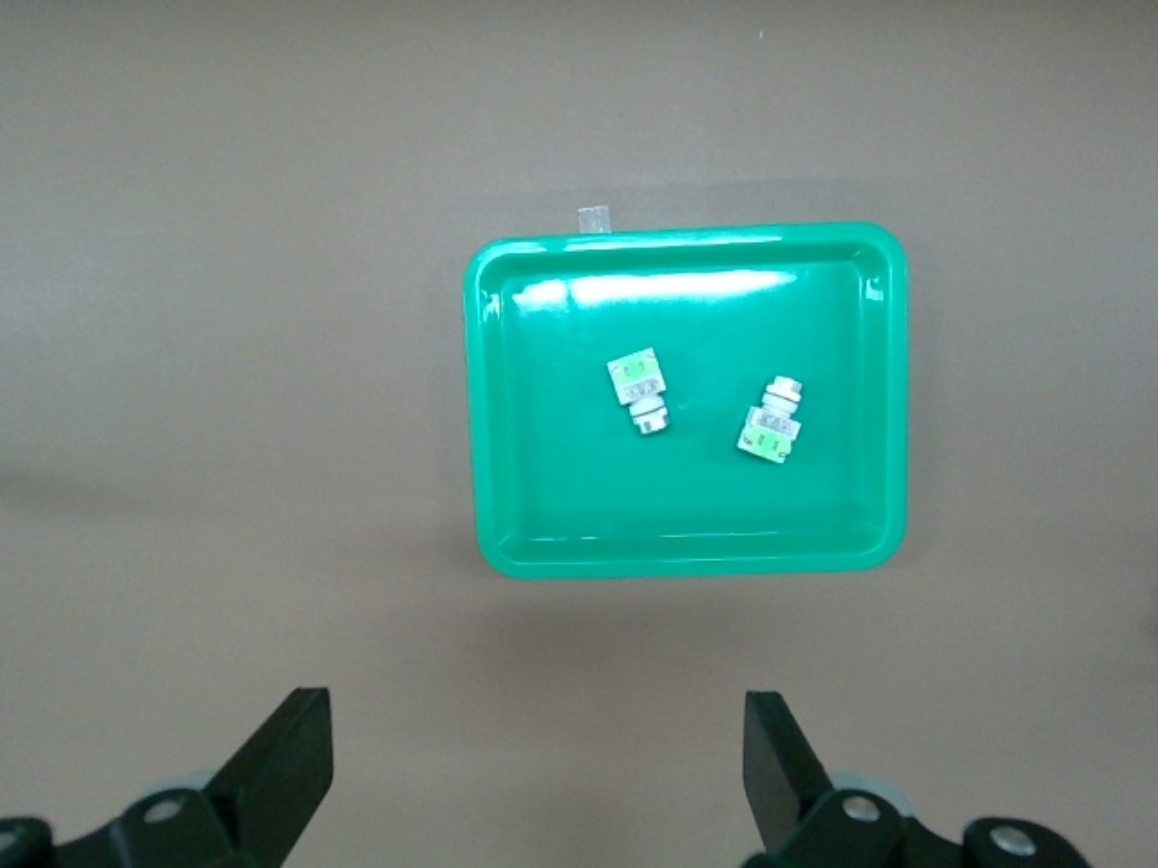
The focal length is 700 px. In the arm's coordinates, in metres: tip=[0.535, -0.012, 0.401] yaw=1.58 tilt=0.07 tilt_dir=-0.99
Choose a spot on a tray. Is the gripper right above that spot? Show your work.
Tray: at (581, 496)
Spot straight below the gripper: (603, 453)
Offset right in the picture: about -0.017 m
Offset up in the picture: about -0.035 m
Picture right, in the arm's axes = (cos(yaw), sin(yaw)) = (cos(1.58), sin(1.58)) = (-0.009, 1.000)
Picture up, in the arm's axes = (-sin(yaw), cos(yaw)) = (-1.000, -0.009)
Move = offset right * picture right + offset up * picture up = -0.017 * (-0.009, 1.000) + (-0.035) * (-1.000, -0.009) = (0.035, -0.017) m
New position = tip + move = (0.535, -0.012) + (0.035, -0.017) = (0.570, -0.029) m
Length of the move = sqrt(0.035^2 + (-0.017)^2) = 0.039 m
Lined up (within 0.02 m)? 0.039 >= 0.02, so no
